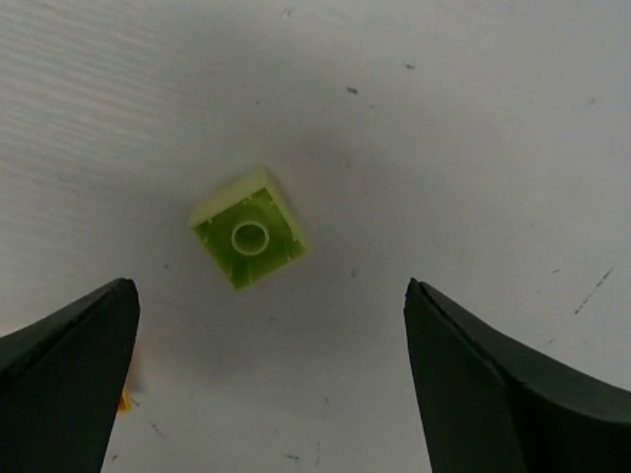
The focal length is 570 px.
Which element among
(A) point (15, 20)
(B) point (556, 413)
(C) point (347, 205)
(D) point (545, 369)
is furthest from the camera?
(C) point (347, 205)

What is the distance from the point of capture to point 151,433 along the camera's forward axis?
257 millimetres

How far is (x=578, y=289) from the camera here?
0.836 feet

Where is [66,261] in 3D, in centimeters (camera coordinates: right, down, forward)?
(-9.7, 1.0, 21.7)

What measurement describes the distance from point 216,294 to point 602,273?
6.66 inches

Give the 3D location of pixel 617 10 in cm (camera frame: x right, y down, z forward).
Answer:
(10.9, -8.2, 20.5)

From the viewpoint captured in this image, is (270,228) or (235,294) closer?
(270,228)

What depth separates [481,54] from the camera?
0.672ft

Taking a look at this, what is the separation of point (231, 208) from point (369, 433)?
0.142 meters

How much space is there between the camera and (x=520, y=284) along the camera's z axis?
250mm

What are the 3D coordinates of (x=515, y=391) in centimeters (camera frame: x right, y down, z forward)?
(2.8, 2.2, 8.1)

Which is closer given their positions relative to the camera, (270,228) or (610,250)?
(270,228)

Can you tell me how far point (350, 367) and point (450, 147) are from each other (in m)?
0.106

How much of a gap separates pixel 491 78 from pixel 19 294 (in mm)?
201

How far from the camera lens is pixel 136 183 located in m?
0.207

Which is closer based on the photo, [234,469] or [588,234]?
[588,234]

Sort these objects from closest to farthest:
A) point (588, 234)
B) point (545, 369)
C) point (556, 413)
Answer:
1. point (556, 413)
2. point (545, 369)
3. point (588, 234)

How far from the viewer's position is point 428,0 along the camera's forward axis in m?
0.195

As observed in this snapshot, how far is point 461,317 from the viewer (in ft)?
0.380

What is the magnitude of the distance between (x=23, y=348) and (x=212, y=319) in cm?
14.4

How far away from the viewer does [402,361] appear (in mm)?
259

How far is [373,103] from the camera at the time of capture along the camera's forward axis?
20.7 cm

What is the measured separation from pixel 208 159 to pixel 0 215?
0.265ft
